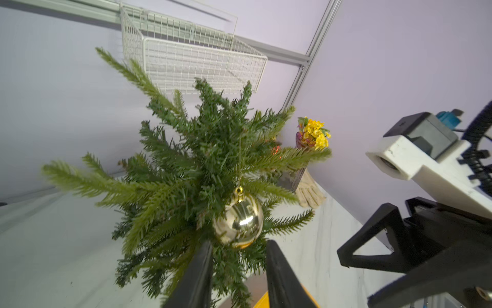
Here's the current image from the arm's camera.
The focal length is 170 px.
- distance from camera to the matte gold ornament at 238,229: 17.5 centimetres
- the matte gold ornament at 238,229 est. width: 4.5 centimetres
